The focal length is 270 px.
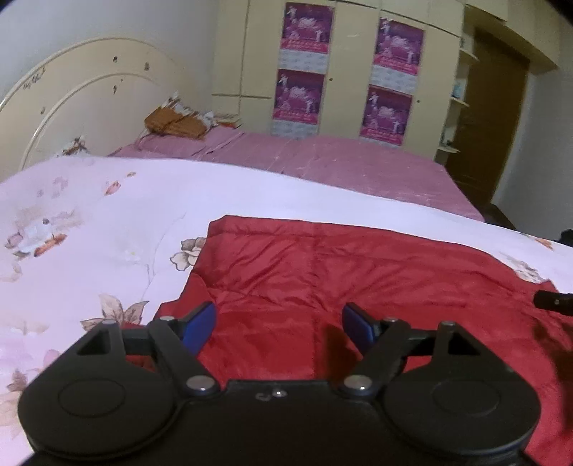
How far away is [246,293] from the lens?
6.94 inches

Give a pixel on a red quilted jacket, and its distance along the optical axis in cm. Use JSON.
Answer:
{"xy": [340, 272], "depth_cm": 19.0}

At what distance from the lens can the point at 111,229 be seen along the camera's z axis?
0.265 metres

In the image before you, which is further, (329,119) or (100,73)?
(329,119)

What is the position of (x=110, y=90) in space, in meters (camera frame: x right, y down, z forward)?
(-0.816, -0.722, 0.913)

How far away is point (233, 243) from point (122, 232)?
0.507 feet

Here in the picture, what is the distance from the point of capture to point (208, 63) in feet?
5.830

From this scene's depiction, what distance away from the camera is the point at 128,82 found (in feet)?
3.305

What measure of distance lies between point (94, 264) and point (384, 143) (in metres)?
2.297

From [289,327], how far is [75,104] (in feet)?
4.003

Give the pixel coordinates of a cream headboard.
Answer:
(72, 93)

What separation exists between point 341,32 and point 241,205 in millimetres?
2091

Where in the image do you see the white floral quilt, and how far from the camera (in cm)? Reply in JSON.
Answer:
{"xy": [107, 222], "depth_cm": 27.4}

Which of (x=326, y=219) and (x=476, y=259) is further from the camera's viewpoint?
(x=326, y=219)

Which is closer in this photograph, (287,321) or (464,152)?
(287,321)

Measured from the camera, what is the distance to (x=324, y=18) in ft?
4.980

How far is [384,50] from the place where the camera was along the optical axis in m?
1.585

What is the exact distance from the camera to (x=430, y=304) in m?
0.180

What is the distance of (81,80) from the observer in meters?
0.720

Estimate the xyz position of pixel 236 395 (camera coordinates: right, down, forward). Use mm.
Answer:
(-11, 37, 56)
